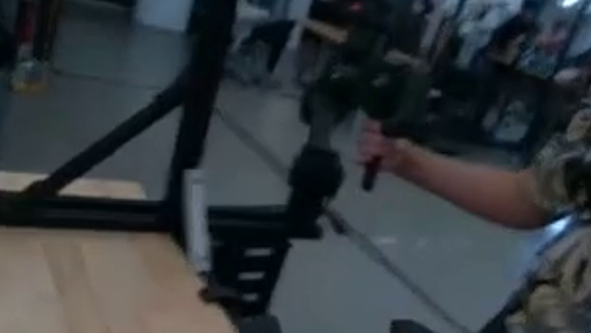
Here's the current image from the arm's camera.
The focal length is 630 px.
The point at column 477, row 256 has a depth from the camera of 3.8 m.
The vector from the point at column 125, row 51 to the point at column 41, row 182 has a length of 4.5 m.
The point at column 41, row 182 has a depth from the camera of 0.8 m.
Measured from the camera, the closer of the point at column 475, row 20 and the point at column 104, row 330 is the point at column 104, row 330.
